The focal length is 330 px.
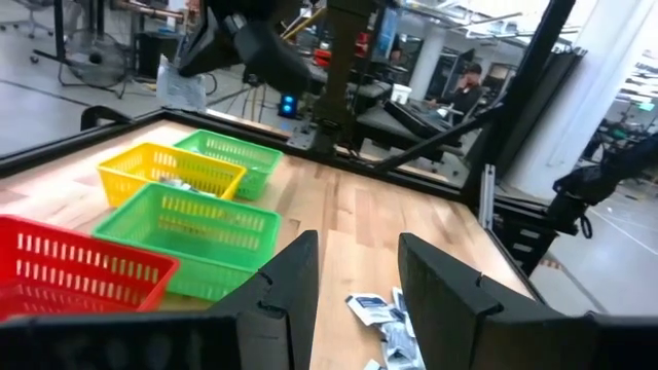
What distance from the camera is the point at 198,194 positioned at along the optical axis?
38.9 cm

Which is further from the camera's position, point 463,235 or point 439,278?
point 463,235

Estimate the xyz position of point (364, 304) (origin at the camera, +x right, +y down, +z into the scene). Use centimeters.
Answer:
(3.8, 13.5, 38.4)

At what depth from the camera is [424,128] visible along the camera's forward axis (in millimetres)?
1074

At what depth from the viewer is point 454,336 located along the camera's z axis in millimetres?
69

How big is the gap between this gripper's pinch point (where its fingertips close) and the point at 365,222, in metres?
0.48

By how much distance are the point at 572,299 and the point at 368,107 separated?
191.5 centimetres

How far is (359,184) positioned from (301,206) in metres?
0.20

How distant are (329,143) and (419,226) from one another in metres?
0.29

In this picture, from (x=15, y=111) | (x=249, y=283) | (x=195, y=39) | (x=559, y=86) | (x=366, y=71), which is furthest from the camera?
(x=559, y=86)

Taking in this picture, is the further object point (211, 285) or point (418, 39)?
point (418, 39)

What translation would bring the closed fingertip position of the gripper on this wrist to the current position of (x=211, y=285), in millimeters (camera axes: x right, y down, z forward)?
(-126, 74, 209)

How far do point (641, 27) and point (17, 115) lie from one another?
506.2 centimetres

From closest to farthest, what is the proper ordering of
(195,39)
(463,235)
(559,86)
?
1. (195,39)
2. (463,235)
3. (559,86)

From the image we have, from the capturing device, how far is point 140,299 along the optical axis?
0.970 ft

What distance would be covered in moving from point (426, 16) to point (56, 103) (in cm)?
357.8

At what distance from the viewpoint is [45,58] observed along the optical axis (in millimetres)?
3487

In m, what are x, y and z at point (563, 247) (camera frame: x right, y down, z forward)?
(1.931, 0.490, 2.744)

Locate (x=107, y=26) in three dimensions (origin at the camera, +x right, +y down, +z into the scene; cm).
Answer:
(-234.9, -169.7, 344.5)

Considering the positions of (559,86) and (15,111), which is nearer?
(15,111)

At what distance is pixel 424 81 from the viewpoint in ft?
12.46

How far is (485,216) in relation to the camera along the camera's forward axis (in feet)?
2.38

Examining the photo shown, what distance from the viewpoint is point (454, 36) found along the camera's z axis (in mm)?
3638

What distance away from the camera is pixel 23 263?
0.29 metres

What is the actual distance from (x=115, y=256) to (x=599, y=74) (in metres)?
4.17

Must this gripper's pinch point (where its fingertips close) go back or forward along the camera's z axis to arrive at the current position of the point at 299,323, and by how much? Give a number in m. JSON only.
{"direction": "back", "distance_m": 0.038}

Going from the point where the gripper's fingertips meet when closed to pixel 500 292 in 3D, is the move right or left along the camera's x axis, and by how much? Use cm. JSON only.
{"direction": "right", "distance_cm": 2.4}
